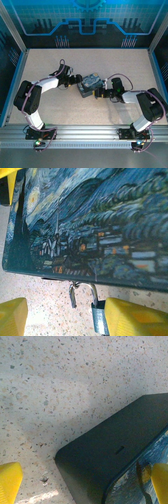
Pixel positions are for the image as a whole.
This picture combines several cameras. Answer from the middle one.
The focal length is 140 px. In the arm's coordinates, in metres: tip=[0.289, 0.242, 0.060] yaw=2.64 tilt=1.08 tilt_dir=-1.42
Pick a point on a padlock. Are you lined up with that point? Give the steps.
Padlock: at (99, 322)
Going straight down, the gripper lands at: (92, 303)
Gap right in the image ≈ 0.006 m
Gap up in the image ≈ -0.014 m
Image right, in the arm's axes = (cos(yaw), sin(yaw)) = (cos(2.64), sin(2.64)) = (-0.877, 0.481)
Image up, in the arm's axes = (-sin(yaw), cos(yaw)) = (-0.481, -0.877)
Move = gap right × image right + gap up × image up = 0.006 × (-0.877, 0.481) + (-0.014) × (-0.481, -0.877) = (0.001, 0.015) m
Target = tip + move = (0.289, 0.242) + (0.001, 0.015) = (0.290, 0.257) m
Distance to move = √(0.001² + 0.015²) = 0.015 m
Lined up (within 0.02 m)? 0.015 < 0.02, so yes
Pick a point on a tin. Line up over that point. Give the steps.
Tin: at (98, 220)
Going straight down, the gripper lands at: (92, 303)
Gap right in the image ≈ 0.046 m
Gap up in the image ≈ 0.034 m
Image right, in the arm's axes = (cos(yaw), sin(yaw)) = (cos(2.64), sin(2.64)) = (-0.877, 0.481)
Image up, in the arm's axes = (-sin(yaw), cos(yaw)) = (-0.481, -0.877)
Move = gap right × image right + gap up × image up = 0.046 × (-0.877, 0.481) + 0.034 × (-0.481, -0.877) = (-0.057, -0.008) m
Target = tip + move = (0.289, 0.242) + (-0.057, -0.008) = (0.232, 0.234) m
Distance to move = √((-0.057)² + (-0.008)²) = 0.058 m
Already lined up (within 0.02 m)? 0.058 ≥ 0.02, so no
